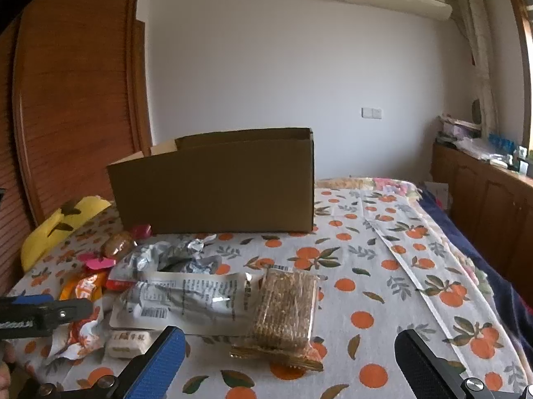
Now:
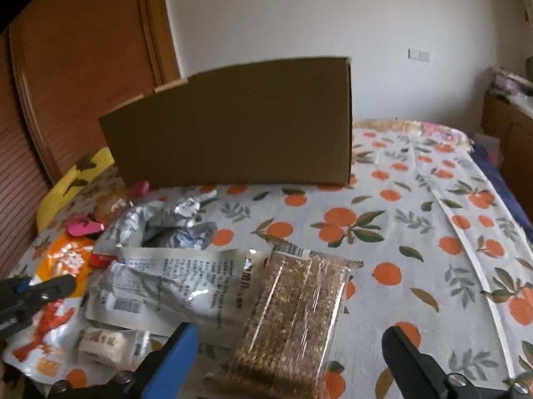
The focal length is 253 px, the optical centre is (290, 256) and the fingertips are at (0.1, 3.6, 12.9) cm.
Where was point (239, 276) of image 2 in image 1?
[242, 289]
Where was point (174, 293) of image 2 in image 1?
[197, 300]
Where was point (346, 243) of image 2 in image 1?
[314, 269]
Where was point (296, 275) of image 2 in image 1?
[285, 281]
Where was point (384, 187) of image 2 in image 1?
[339, 231]
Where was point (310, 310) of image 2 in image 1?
[298, 298]
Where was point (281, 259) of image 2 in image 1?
[274, 273]
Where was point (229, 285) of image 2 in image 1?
[236, 295]
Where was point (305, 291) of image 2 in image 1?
[293, 290]
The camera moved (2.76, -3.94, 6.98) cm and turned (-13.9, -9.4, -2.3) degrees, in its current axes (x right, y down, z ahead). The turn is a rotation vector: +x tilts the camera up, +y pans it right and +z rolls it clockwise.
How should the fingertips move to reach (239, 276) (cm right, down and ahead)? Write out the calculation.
In image 1: (242, 289)
Lens distortion: small
With the camera's turn undone = (242, 289) rotated by (13.9, 9.4, 2.3) degrees = (284, 226)
Parallax in y = 226 - 276 = -50 px
Pixels from centre = 226 - 256 = -30 px
Depth = (focal length * move down - pixels from centre * move ahead) / parallax = (253 * (-3.94) - (-30) * 6.98) / (-50) = (-996.82 - (-209.4)) / (-50) = -787.42 / (-50) = 15.7 cm
Right of the camera = (x - centre x) * depth / focal length = (239 - 290) * 15.7 / 253 = -3.2 cm
Down from the camera = (y - centre y) * depth / focal length = (276 - 256) * 15.7 / 253 = 1.2 cm
Offset = (right, down, depth) - fingertips = (-3.2, 1.2, 15.7) - (0.1, 3.6, 12.9) = (-3.3, -2.4, 2.8) cm
Between the fingers? no
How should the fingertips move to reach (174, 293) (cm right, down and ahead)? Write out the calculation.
In image 1: (197, 300)
Lens distortion: small
With the camera's turn undone = (197, 300) rotated by (13.9, 9.4, 2.3) degrees = (242, 235)
Parallax in x = 242 - 174 = 68 px
Pixels from centre = 242 - 290 = -48 px
Depth = (focal length * move right - pixels from centre * move ahead) / parallax = (253 * 2.76 - (-48) * 6.98) / 68 = (698.28 - (-335.04)) / 68 = 1033.32 / 68 = 15.2 cm
Right of the camera ≈ -7.7 cm
Down from the camera ≈ 2.4 cm
Offset = (right, down, depth) - fingertips = (-7.7, 2.4, 15.2) - (0.1, 3.6, 12.9) = (-7.8, -1.2, 2.3) cm
Between the fingers? no
